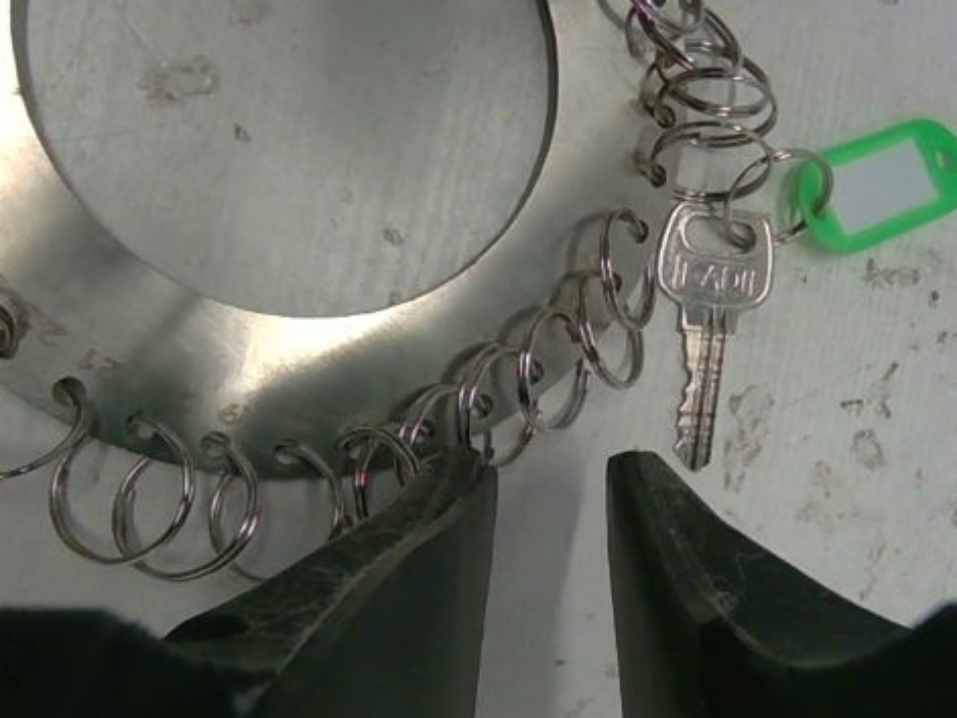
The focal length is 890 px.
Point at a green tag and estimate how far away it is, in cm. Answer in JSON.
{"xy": [903, 186], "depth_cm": 19.0}
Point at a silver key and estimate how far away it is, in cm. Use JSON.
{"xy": [718, 283], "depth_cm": 17.7}
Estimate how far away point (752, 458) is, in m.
0.184
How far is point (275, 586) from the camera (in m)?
0.088
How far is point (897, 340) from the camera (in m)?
0.196
